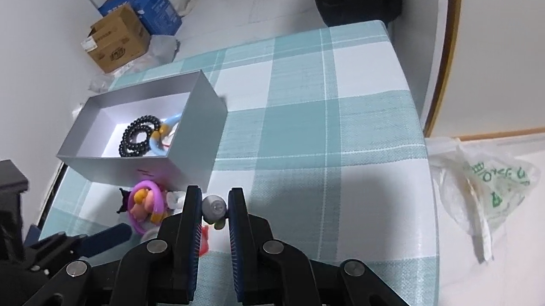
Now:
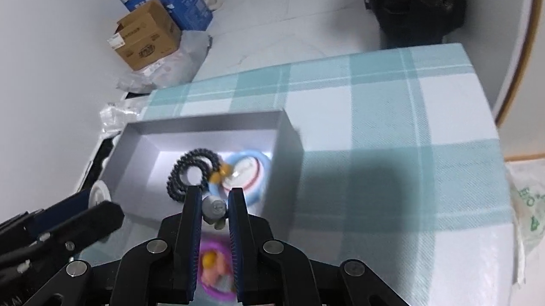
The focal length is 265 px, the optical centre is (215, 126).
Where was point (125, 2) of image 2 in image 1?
[98, 7]
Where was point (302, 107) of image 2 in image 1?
[231, 80]
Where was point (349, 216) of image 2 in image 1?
[261, 157]
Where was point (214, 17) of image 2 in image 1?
[183, 22]
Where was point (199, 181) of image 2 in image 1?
[143, 140]
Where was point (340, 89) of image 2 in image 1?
[264, 63]
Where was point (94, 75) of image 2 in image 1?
[68, 76]
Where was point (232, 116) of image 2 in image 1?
[166, 80]
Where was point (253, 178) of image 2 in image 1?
hidden
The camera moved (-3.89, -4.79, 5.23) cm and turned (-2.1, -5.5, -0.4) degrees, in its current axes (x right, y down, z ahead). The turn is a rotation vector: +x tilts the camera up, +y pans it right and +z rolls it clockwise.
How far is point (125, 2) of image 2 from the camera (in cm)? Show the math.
In image 1: (98, 7)
Lens distortion: too large to triangulate
Estimated depth ≈ 125.1 cm
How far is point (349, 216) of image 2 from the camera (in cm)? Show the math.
In image 1: (261, 157)
Lens distortion: too large to triangulate
Estimated depth ≈ 17.2 cm
